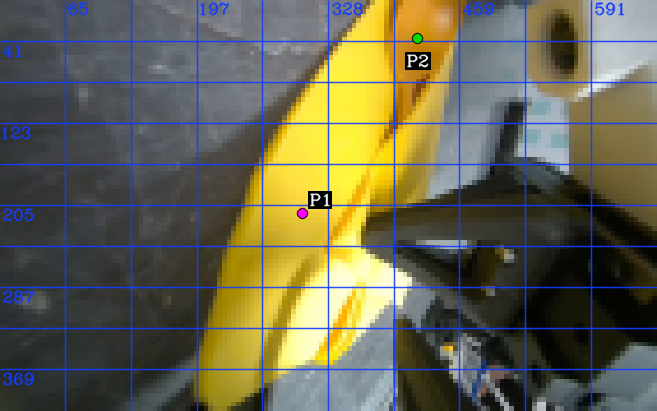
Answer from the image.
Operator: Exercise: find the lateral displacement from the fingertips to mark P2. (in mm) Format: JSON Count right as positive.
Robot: {"right_mm": 40}
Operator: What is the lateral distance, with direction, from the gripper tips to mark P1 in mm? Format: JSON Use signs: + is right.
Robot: {"right_mm": -11}
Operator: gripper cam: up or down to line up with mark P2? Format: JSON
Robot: {"result": "up"}
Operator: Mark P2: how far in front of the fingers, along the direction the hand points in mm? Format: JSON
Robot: {"result_mm": 62}
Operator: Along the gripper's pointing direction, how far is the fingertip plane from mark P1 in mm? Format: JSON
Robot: {"result_mm": 17}
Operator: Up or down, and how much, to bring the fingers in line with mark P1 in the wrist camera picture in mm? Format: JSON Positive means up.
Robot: {"up_mm": 42}
